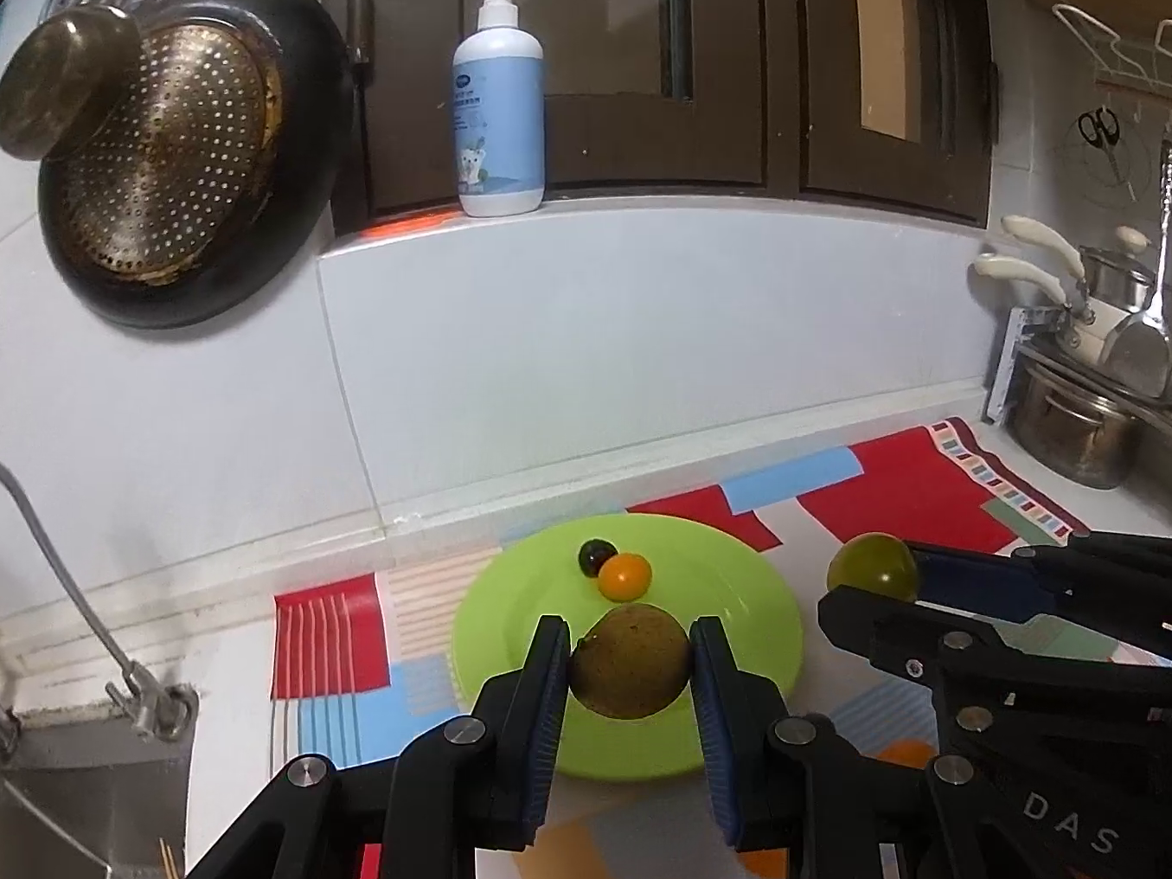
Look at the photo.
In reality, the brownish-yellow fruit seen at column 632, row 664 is 27 millimeters wide.
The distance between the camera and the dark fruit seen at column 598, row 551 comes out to 367 millimeters.
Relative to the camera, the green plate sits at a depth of 370 millimeters.
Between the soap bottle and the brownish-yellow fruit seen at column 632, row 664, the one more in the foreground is the brownish-yellow fruit.
